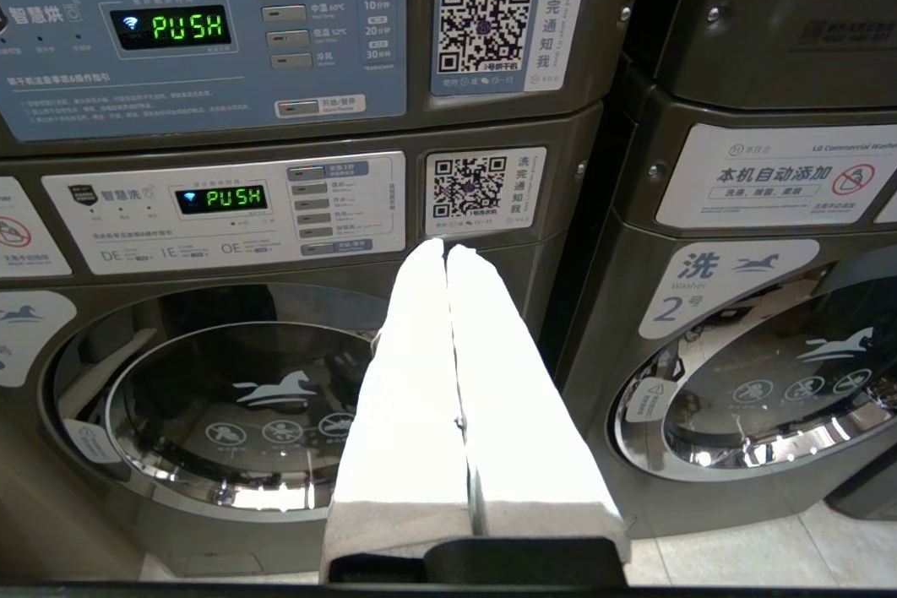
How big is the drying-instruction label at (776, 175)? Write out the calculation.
Actual size ≈ 19.3 cm
Edges: (672, 176), (891, 175)
Apparent size = √((891 − 672)² + (176 − 175)²) = 219 px
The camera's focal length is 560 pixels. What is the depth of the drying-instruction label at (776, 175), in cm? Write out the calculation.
Depth = focal length × actual size / apparent size = 560 × 19.3 / 219 = 49.4 cm
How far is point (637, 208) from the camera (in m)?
0.533
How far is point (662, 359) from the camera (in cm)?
69.1
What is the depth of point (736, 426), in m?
0.838
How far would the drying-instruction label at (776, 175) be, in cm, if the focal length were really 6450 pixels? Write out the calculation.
Depth = focal length × actual size / apparent size = 6450 × 19.3 / 219 = 568.4 cm
